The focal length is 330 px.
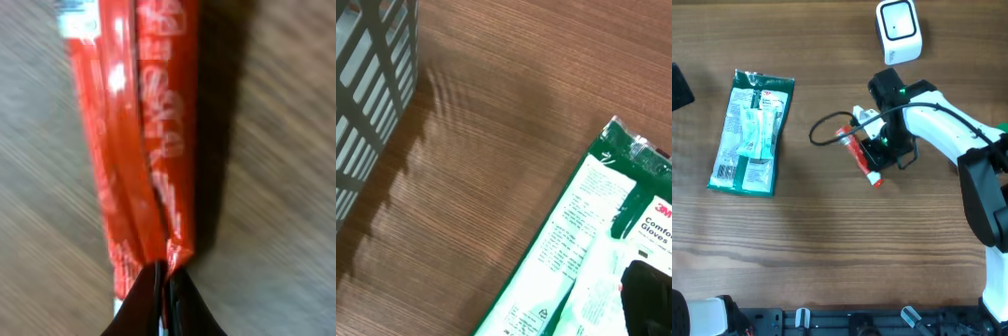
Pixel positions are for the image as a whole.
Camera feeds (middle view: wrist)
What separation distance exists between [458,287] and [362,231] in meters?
0.108

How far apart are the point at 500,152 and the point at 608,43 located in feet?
0.565

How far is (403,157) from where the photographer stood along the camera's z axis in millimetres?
323

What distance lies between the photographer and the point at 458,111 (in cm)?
34.0

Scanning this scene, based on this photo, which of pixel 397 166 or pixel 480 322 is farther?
pixel 397 166

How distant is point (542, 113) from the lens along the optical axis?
35.2cm

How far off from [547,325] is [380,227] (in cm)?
18.0

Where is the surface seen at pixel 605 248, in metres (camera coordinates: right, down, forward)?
(0.085, 0.069, 0.295)

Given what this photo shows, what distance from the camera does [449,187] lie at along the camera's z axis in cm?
32.5

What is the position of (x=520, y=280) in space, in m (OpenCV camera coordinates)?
(0.014, 0.102, 0.304)

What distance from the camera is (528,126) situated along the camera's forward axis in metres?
0.348

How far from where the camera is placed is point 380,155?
318 millimetres

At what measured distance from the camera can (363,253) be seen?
0.302 metres

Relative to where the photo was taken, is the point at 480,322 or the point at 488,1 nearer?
the point at 480,322

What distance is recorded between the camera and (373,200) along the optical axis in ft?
1.024

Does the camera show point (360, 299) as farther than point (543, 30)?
No

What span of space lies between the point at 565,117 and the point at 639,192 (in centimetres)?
10.2

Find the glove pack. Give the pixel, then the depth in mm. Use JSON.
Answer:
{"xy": [612, 247], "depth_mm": 298}
